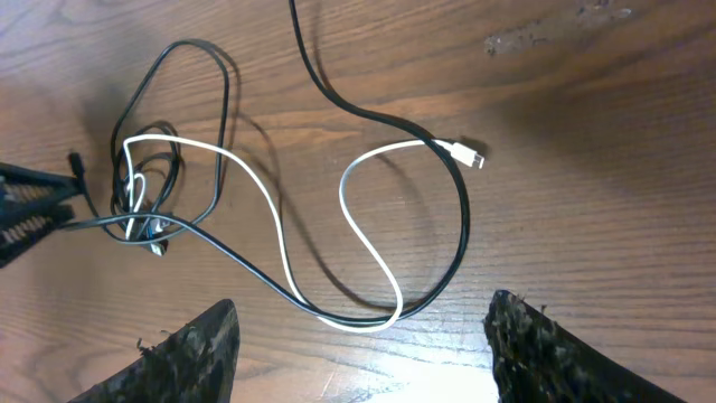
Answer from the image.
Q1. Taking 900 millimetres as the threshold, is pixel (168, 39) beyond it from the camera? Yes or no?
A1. no

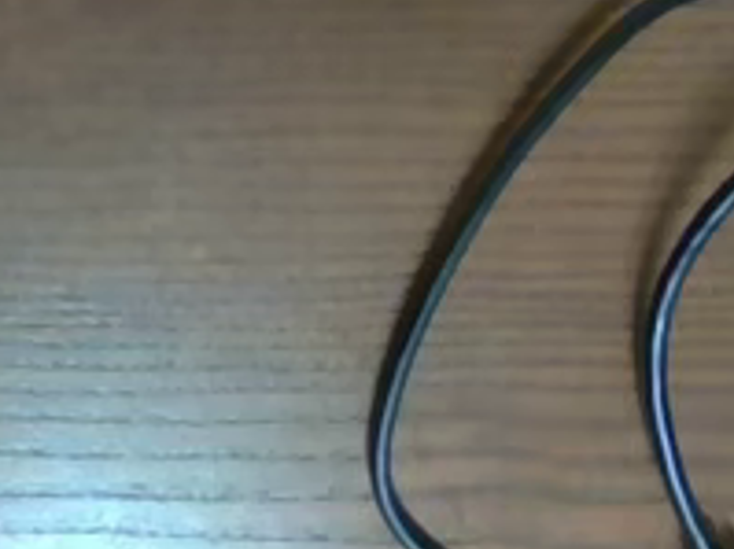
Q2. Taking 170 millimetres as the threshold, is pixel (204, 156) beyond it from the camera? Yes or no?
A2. yes

